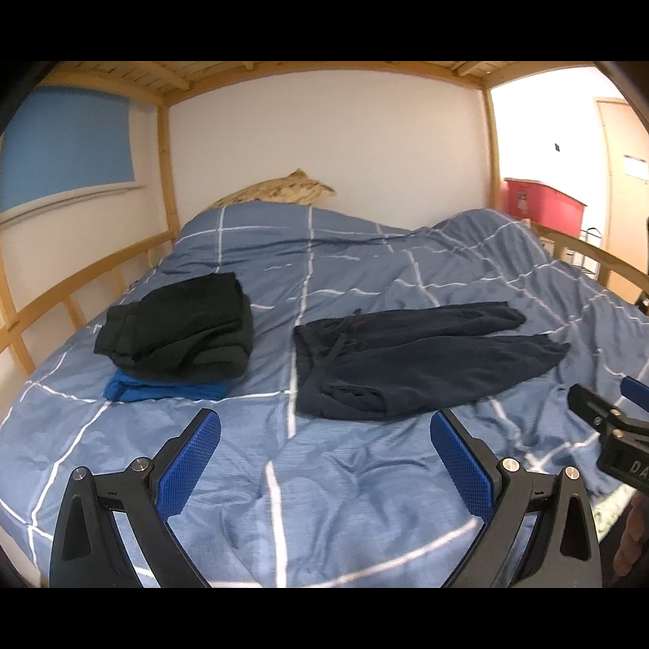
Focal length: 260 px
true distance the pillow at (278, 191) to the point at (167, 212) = 0.78 meters.
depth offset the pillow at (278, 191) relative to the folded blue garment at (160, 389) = 0.58 meters.
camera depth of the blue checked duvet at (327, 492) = 0.20 meters.
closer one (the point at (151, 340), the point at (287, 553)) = The point at (287, 553).
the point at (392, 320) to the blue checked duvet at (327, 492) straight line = 0.35 meters.
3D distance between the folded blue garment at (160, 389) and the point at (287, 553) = 0.30 meters.
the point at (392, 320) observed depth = 0.48 meters.
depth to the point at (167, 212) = 1.17 meters.
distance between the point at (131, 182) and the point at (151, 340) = 1.21 meters.
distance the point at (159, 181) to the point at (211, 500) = 1.59 meters.
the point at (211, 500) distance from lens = 0.18 meters.
